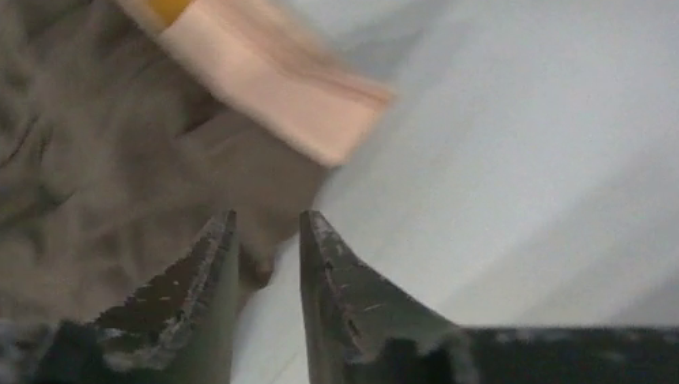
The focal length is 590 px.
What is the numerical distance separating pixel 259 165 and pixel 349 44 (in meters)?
0.07

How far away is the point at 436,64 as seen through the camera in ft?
0.84

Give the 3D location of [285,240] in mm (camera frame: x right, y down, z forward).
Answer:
(-25, 22, 266)

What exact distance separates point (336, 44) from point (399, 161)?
0.194 feet

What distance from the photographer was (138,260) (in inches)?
10.92

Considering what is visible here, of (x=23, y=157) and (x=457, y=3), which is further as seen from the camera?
(x=23, y=157)

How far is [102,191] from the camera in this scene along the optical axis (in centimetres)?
27.9

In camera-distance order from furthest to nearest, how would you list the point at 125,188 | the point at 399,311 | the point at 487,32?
the point at 125,188 → the point at 487,32 → the point at 399,311

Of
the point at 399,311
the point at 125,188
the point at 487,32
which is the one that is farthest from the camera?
the point at 125,188

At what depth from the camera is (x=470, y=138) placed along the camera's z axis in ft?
0.84

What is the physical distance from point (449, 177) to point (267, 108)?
8.4cm

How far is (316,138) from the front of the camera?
0.24m

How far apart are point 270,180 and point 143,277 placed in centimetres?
8.9

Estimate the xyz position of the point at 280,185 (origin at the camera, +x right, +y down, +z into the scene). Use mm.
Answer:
(-25, -3, 242)

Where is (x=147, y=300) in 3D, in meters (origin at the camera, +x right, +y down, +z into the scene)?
(-0.029, 0.016, 0.087)

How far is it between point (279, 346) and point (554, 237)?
0.13 meters

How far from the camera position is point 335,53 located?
26.1 cm

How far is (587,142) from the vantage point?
250 mm

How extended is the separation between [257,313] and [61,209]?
0.11 m

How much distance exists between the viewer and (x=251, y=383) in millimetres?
282

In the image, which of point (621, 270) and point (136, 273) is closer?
point (621, 270)

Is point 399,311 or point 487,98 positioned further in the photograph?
point 487,98

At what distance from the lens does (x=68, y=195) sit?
284mm
